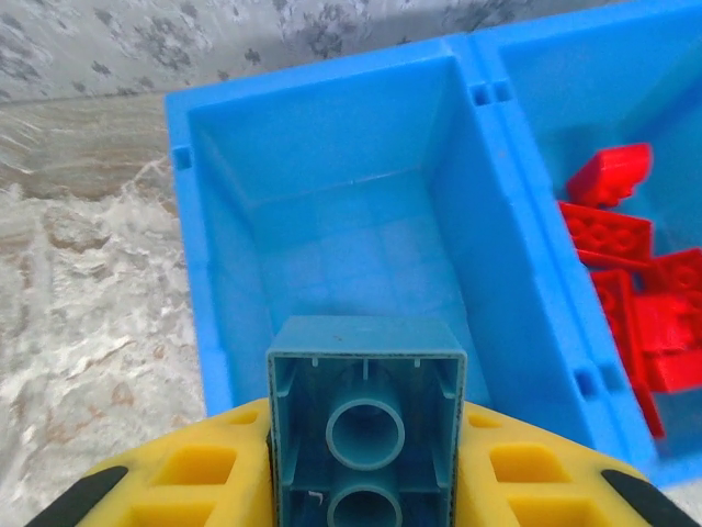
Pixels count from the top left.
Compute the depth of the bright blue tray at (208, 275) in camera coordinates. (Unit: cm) 18.1 cm
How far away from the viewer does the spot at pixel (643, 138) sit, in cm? 29.2 cm
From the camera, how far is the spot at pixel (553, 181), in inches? 12.1 in
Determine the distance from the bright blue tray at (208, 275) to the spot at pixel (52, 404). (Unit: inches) 7.2 in
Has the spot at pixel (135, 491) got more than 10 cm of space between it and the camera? no
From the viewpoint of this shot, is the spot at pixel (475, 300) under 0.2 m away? no
